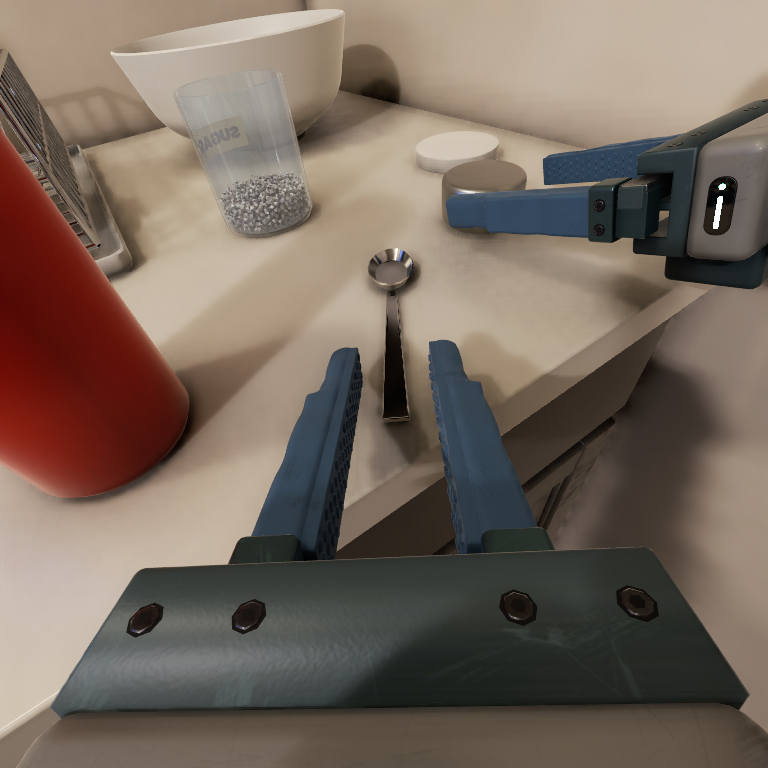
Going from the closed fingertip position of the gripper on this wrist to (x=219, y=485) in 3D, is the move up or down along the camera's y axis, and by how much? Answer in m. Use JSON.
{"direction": "down", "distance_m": 0.050}

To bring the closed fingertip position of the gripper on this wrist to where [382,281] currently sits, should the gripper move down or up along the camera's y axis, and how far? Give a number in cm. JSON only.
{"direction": "up", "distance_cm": 5.3}

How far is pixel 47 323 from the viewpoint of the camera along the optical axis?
4.57 inches

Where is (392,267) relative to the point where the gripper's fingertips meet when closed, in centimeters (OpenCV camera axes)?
(0.1, -6.4, 8.2)

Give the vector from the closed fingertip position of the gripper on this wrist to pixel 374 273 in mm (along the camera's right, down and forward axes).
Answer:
(-11, -59, 77)

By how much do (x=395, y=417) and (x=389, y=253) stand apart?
132 mm

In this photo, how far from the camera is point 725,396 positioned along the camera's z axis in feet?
1.166

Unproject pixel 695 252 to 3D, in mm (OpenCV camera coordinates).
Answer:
(116, -49, 147)

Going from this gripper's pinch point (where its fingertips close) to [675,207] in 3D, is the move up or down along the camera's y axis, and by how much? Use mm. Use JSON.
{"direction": "up", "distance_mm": 56}

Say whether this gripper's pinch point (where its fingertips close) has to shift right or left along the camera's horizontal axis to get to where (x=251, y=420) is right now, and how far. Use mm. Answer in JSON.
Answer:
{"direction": "left", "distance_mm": 65}

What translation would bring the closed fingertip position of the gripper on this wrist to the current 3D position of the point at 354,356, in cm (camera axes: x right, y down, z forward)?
(-1.6, -0.2, -1.2)

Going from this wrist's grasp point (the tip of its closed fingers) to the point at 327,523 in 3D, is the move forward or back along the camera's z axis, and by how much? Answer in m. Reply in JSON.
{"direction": "back", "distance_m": 0.079}

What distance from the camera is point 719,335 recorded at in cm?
33.5

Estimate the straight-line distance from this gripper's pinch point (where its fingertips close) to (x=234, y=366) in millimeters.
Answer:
90

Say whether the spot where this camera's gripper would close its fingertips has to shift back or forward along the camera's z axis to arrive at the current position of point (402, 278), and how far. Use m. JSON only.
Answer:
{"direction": "forward", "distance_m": 0.072}

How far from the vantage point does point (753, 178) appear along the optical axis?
0.408ft

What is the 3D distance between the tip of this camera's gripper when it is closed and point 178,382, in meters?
0.099

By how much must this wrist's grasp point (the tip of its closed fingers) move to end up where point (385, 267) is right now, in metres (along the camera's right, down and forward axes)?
(-0.004, -0.064, 0.083)
